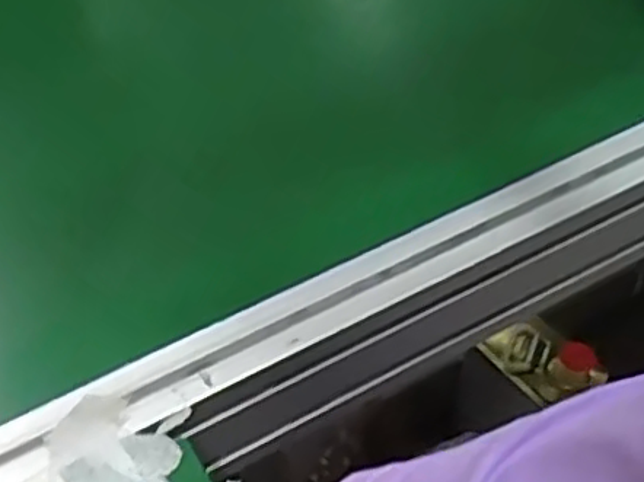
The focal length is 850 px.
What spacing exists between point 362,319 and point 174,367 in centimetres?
10.3

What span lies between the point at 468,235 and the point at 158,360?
0.623ft

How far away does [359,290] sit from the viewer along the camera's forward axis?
1.538ft

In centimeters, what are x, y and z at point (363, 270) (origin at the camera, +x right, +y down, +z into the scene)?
(2.3, 1.7, 48.1)

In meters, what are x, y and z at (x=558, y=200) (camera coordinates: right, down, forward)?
(0.141, -0.023, 0.517)

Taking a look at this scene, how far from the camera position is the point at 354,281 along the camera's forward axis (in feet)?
1.555

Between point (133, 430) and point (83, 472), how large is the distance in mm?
30

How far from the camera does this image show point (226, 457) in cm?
46.7

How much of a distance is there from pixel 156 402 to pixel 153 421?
1.2cm

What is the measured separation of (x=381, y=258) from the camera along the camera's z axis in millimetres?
483

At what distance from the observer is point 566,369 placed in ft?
3.460

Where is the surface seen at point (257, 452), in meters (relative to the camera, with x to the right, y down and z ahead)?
(-0.037, 0.120, 0.473)

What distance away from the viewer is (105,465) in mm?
392

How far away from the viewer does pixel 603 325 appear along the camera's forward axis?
3.509ft

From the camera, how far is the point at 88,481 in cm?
38.7

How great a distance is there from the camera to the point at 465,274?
1.565 ft
